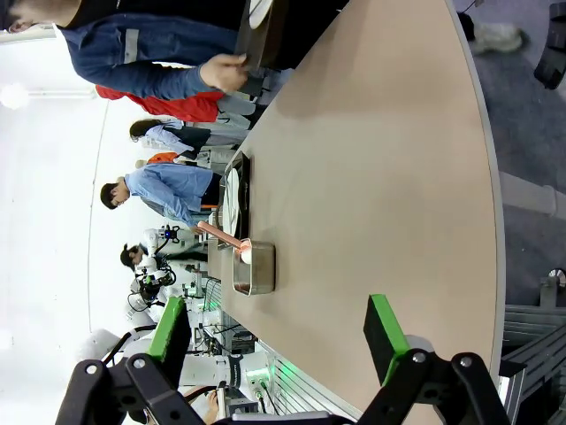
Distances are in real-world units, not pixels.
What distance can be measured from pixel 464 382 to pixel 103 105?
5534 mm

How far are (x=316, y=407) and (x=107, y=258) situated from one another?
4513 mm

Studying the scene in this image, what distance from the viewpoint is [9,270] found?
10.838 feet

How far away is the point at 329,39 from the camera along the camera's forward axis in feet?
1.619

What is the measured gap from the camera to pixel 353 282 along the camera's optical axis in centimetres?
40.0

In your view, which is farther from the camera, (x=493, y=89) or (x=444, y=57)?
(x=493, y=89)

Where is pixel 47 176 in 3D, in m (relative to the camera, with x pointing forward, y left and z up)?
(3.790, 3.474, 0.608)

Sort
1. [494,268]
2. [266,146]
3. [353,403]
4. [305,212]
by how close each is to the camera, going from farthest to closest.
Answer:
[266,146] → [305,212] → [353,403] → [494,268]

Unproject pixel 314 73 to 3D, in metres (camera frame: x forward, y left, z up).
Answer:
(0.549, -0.056, 0.265)

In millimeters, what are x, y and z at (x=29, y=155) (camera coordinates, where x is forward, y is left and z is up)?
(3624, 3762, 927)

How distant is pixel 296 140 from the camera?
1.999 ft

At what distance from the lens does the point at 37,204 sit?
3672 mm

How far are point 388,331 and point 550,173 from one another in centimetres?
118.3

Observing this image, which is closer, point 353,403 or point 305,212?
point 353,403

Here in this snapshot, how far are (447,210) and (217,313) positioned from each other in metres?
2.154

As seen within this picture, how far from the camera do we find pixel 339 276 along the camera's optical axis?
1.423 ft

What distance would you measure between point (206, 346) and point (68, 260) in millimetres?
2790

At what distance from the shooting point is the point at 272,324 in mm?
674

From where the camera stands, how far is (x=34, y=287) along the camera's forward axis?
11.623 ft

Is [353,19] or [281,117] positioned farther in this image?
[281,117]

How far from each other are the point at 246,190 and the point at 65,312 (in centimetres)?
447.0

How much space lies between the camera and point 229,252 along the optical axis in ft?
3.800

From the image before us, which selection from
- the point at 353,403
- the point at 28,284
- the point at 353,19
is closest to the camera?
the point at 353,403
